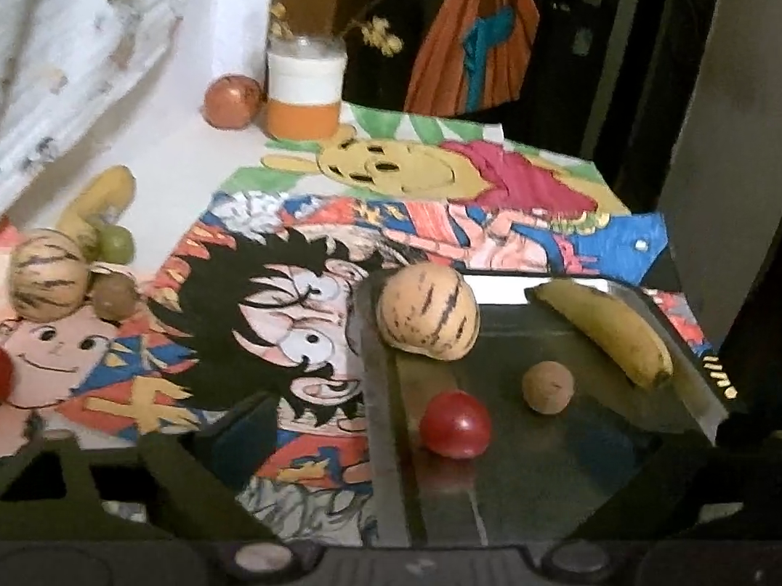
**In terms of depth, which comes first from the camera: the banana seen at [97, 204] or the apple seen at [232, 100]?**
the banana

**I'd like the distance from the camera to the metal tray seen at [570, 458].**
24.7 centimeters

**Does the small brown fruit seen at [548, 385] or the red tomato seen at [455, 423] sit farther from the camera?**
the small brown fruit

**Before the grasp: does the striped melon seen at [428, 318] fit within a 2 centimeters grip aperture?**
no

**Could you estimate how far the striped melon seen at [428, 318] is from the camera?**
26.8 centimeters

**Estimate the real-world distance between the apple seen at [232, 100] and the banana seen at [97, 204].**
25.2 centimeters

